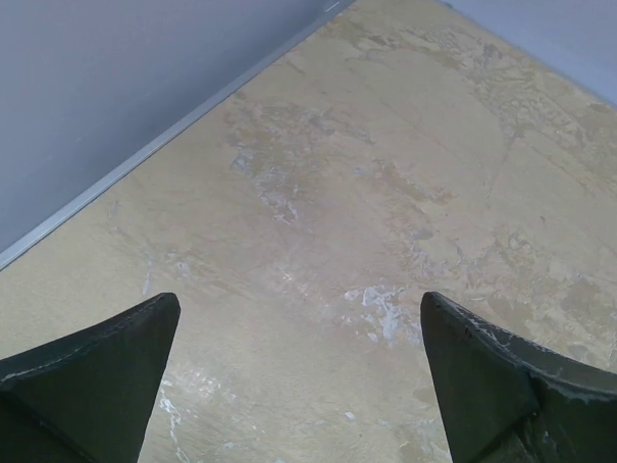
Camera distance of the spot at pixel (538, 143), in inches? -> Close to 14.6 in.
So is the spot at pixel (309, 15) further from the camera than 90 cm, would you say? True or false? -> false
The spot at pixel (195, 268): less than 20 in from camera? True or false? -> true
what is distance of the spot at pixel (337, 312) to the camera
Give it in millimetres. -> Close to 275 mm.
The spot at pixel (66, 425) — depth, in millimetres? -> Depth: 84 mm.
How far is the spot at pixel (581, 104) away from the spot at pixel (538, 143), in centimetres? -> It's about 8.9 cm.
